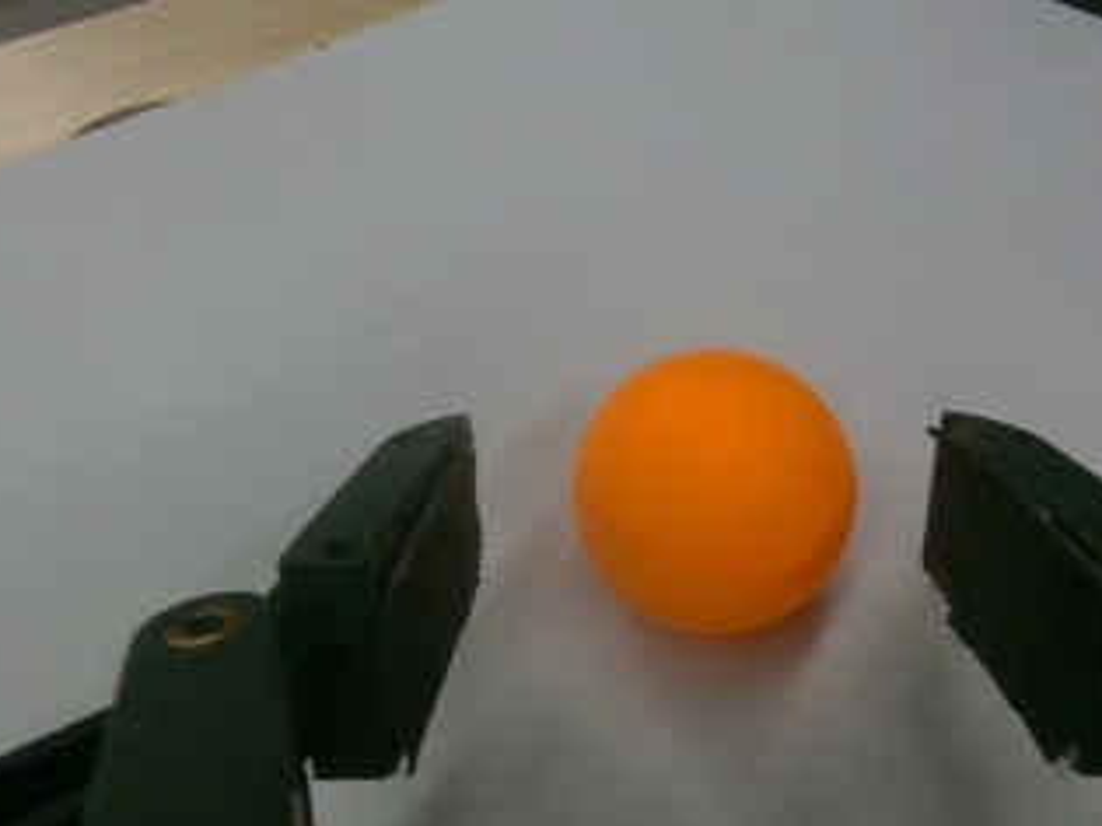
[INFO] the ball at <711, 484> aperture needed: 3.7 centimetres
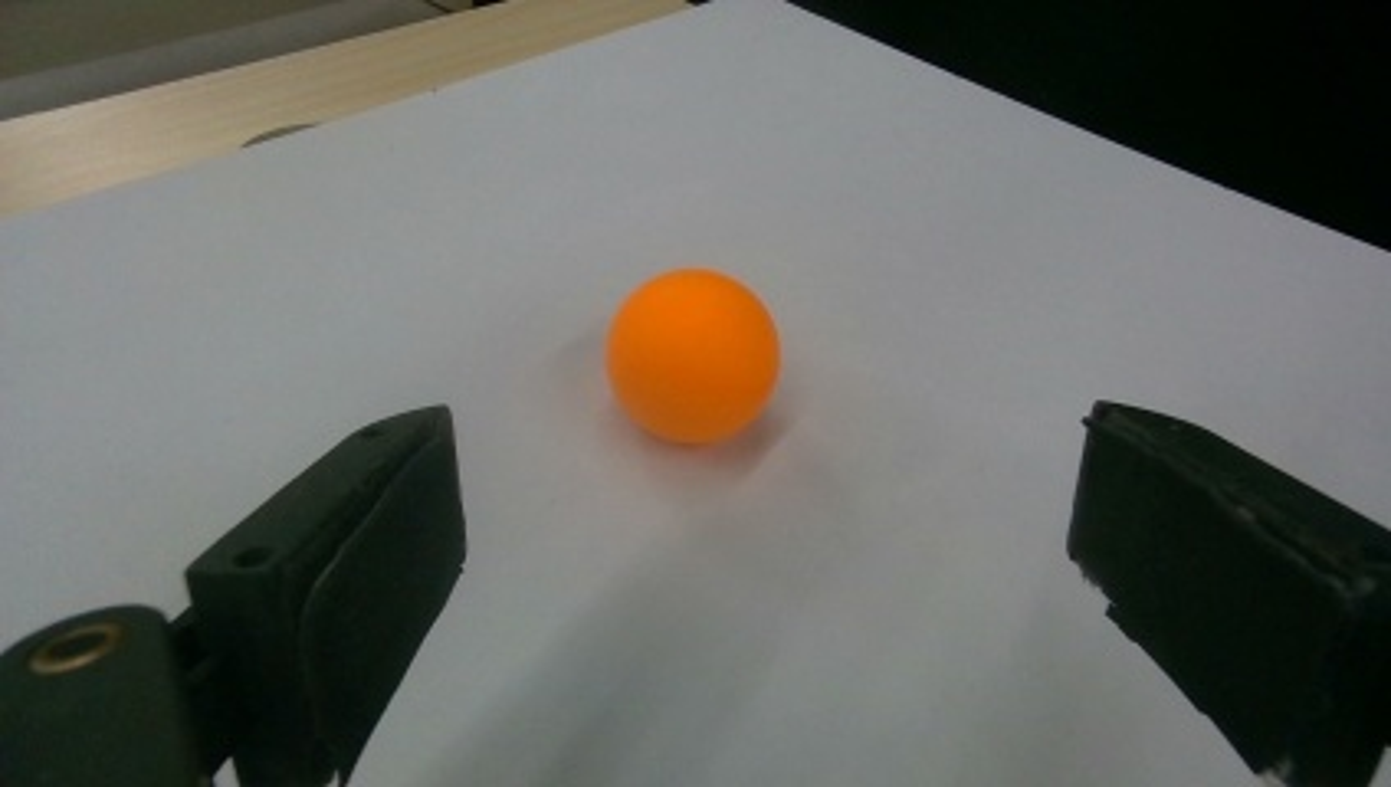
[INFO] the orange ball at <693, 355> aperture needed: 3.8 centimetres
